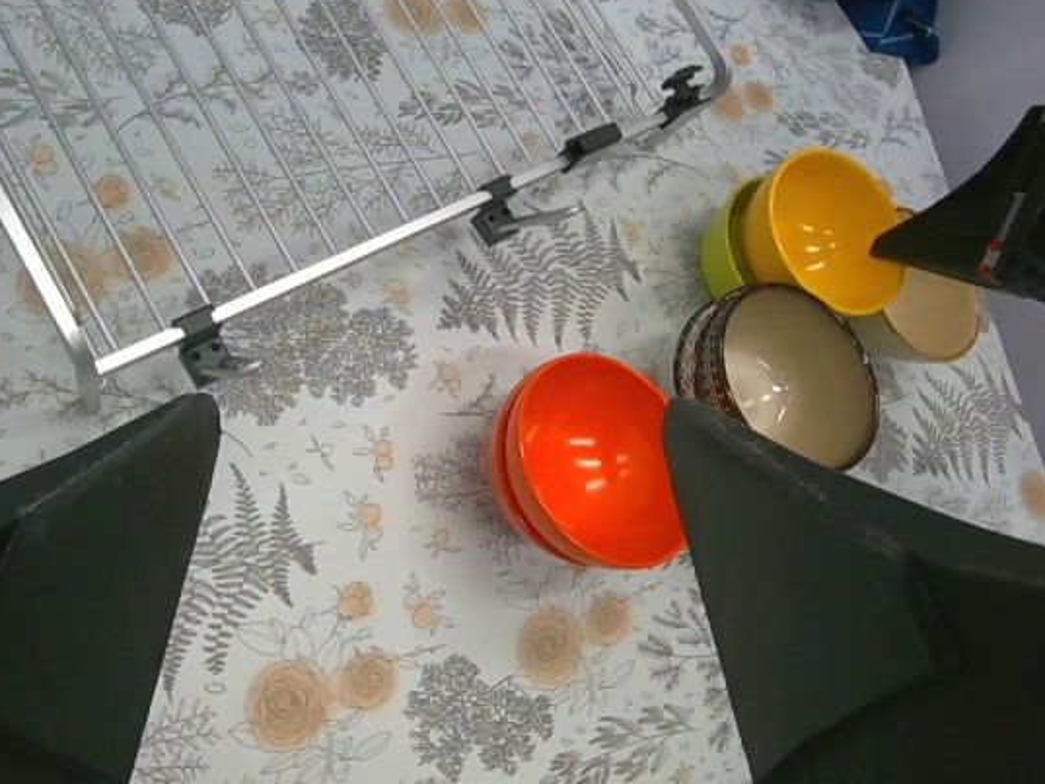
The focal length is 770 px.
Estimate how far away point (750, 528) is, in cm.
10.9
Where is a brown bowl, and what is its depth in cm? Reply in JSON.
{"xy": [769, 356], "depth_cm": 47.3}
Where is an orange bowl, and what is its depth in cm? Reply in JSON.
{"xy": [584, 454], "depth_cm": 42.9}
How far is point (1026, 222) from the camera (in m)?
0.403
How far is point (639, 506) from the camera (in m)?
0.417
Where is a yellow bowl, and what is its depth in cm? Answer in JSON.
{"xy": [818, 214], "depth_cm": 52.3}
